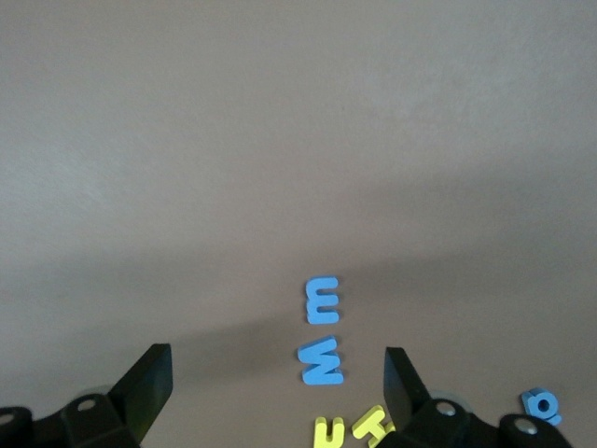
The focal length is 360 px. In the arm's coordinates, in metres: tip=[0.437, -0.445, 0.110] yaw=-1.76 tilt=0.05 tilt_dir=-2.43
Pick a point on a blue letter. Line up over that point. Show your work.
Blue letter: at (318, 354)
Where the gripper would land: (282, 290)
Offset right in the picture: about 0.027 m
Offset up in the picture: about -0.051 m
Picture right, in the arm's axes = (cos(yaw), sin(yaw)) = (cos(-1.76), sin(-1.76)) = (-0.188, -0.982)
Picture up, in the arm's axes = (-sin(yaw), cos(yaw)) = (0.982, -0.188)
Move = offset right * picture right + offset up * picture up = 0.027 * (-0.188, -0.982) + (-0.051) * (0.982, -0.188) = (-0.055, -0.017) m
Target = tip + move = (0.437, -0.445) + (-0.055, -0.017) = (0.382, -0.462) m
Length of the move = sqrt((-0.055)^2 + (-0.017)^2) = 0.058 m
Lined up before moving (within 0.02 m)? 0.058 >= 0.02, so no
